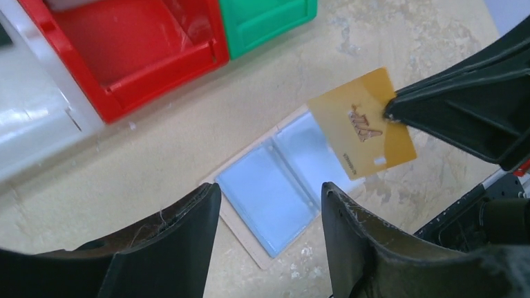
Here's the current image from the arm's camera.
1. Distance the end effector must still advance to draw level with the gold card?
0.058 m
2. How far to the side of the end effector does the gold card lie?
Right by 0.069 m
